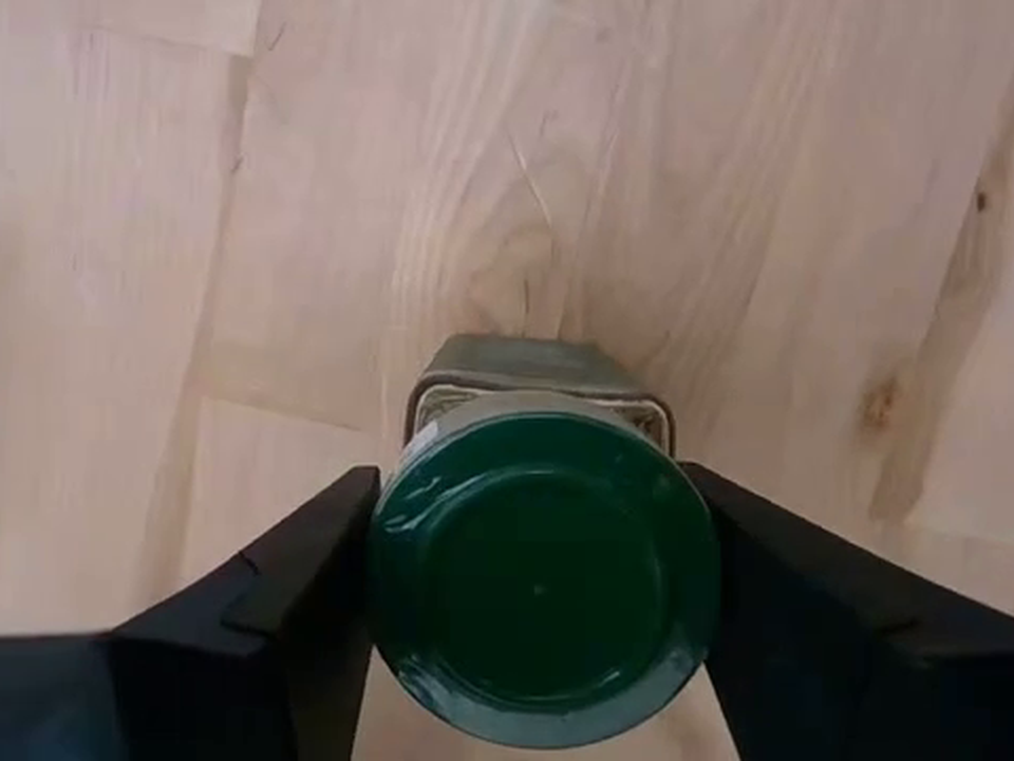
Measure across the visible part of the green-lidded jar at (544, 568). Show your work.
Real size ~ 4.3 cm
Endpoints: (386, 494), (707, 645)
Apparent size = sqrt((707 - 386)**2 + (645 - 494)**2) = 355 px
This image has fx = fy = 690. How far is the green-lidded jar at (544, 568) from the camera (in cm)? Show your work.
Distance = focal length * real size / apparent size = 690 * 4.3 / 355 = 8.4 cm
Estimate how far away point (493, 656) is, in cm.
8.1
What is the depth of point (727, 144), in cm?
17.3
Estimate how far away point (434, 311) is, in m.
0.18
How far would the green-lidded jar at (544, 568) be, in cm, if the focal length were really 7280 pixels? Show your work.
Distance = focal length * real size / apparent size = 7280 * 4.3 / 355 = 88.2 cm
